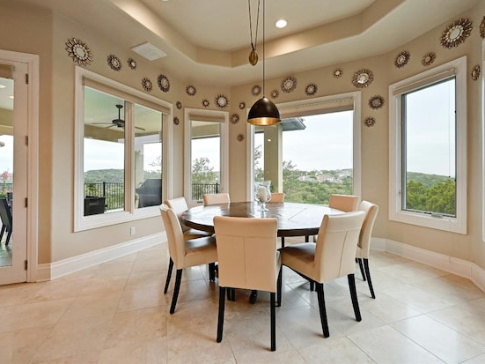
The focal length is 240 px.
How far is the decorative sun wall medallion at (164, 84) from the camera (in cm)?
401.2
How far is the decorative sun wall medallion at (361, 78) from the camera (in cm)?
364.8
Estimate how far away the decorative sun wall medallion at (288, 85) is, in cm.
419.1
